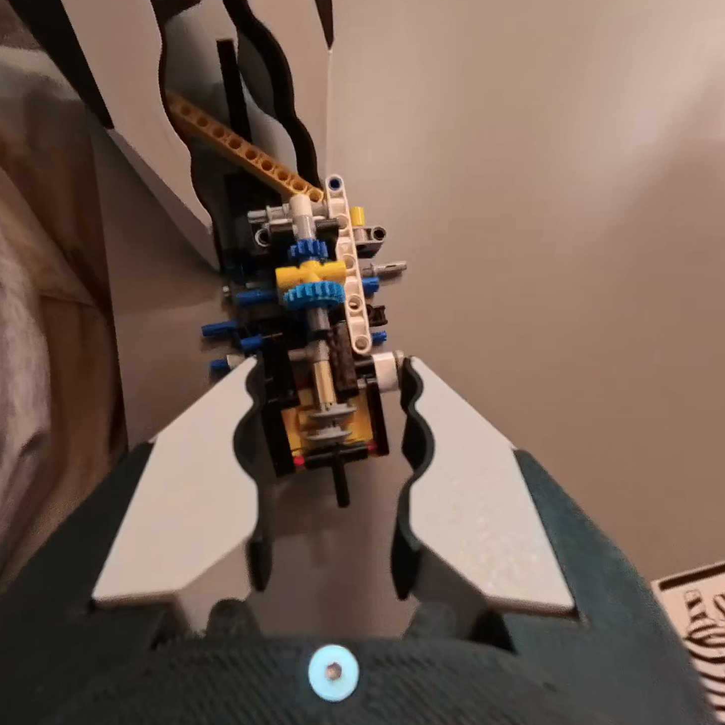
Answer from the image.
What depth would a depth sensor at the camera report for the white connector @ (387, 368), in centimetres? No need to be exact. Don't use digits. fifteen centimetres
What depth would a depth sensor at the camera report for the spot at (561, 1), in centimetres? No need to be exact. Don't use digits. twenty-five centimetres
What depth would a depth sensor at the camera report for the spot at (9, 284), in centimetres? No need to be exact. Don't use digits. sixteen centimetres
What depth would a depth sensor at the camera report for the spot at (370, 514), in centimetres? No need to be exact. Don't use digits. eighteen centimetres
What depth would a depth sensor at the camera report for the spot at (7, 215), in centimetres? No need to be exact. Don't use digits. twenty centimetres
